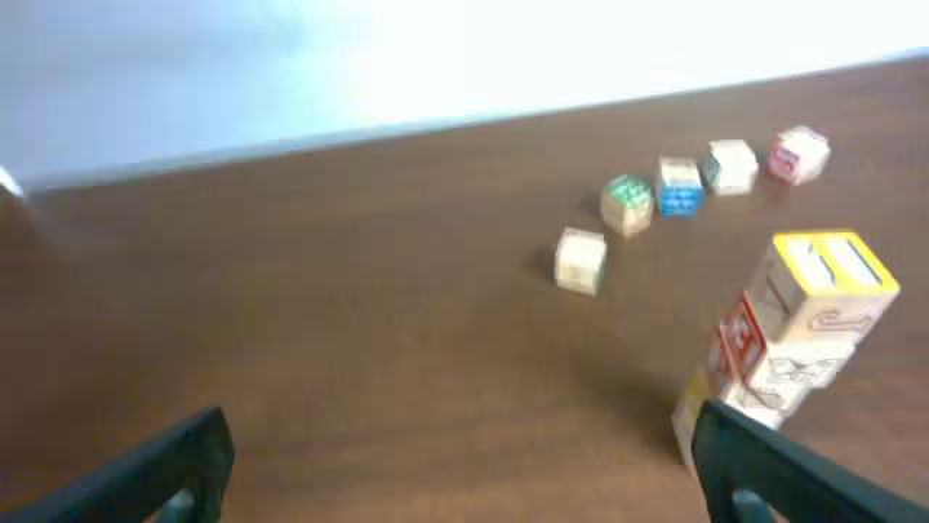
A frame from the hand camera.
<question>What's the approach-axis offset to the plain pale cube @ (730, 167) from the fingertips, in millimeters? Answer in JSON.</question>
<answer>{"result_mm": 331}</answer>
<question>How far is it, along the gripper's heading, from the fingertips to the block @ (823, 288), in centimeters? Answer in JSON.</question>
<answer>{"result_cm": 6.8}</answer>
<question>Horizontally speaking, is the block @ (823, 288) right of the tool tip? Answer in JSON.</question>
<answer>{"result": true}</answer>
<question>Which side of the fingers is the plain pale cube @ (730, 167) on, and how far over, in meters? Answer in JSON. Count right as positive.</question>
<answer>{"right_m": 0.230}</answer>
